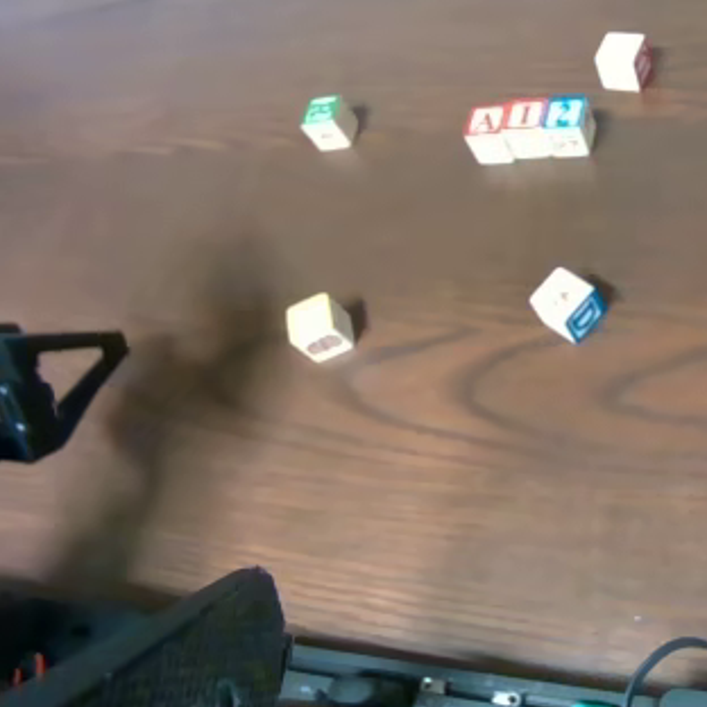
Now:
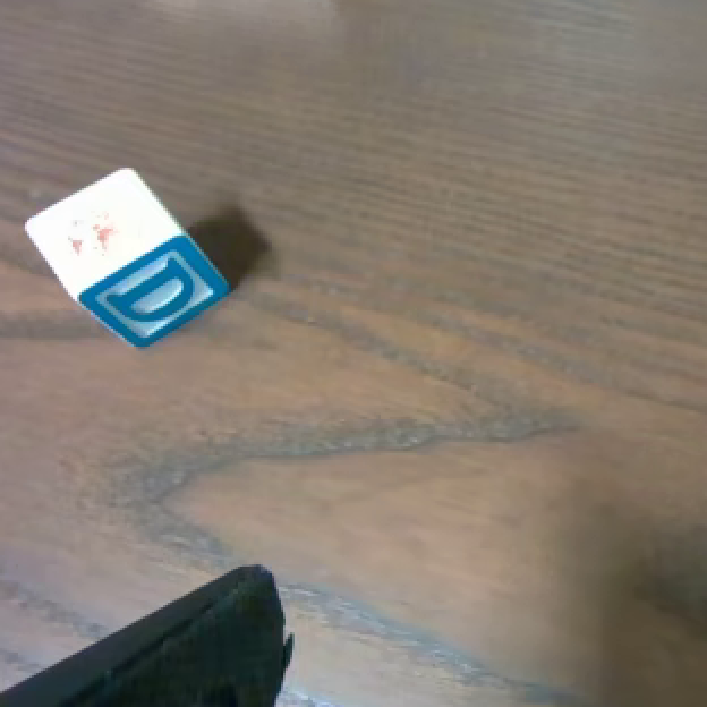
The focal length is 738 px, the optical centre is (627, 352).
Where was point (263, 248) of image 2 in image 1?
[612, 289]
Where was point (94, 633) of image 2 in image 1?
[608, 450]
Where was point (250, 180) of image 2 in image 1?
[593, 261]
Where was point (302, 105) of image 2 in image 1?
[603, 220]
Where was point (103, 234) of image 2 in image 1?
[564, 295]
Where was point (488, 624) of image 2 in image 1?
out of view
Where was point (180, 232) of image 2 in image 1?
[594, 288]
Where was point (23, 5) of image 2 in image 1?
[452, 205]
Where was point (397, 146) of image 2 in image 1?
[655, 228]
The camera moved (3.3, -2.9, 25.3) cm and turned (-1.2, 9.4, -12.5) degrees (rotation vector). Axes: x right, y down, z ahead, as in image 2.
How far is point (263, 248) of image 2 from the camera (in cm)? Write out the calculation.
In image 1: (612, 289)
Lens distortion: small
Corrected for the turn = (612, 289) rotated by (1.2, -9.4, 12.5) degrees = (506, 257)
Disparity in x = 506 - 263 = 243 px
Pixels from centre = 506 - 627 = -121 px
Depth = (focal length * move right - pixels from centre * move ahead) / disparity = (738 * 3.3 - (-121) * 25.3) / 243 = (2435.4 - (-3061.3)) / 243 = 5496.7 / 243 = 22.6 cm
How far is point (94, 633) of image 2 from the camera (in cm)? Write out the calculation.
In image 1: (608, 450)
Lens distortion: too large to triangulate
Depth: about 17.1 cm
